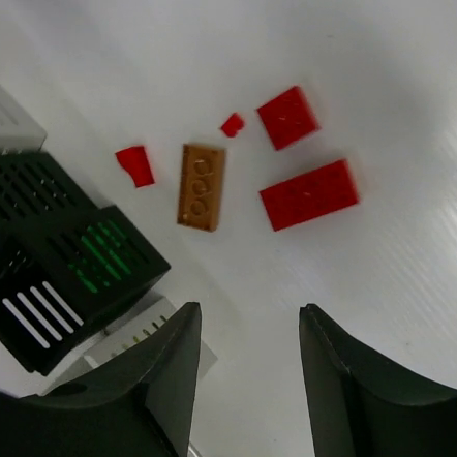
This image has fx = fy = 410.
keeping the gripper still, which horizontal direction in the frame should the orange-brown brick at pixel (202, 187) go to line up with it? right
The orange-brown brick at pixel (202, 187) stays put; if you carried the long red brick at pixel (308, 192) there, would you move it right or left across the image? left
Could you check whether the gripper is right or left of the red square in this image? left
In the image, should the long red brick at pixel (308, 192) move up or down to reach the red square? up
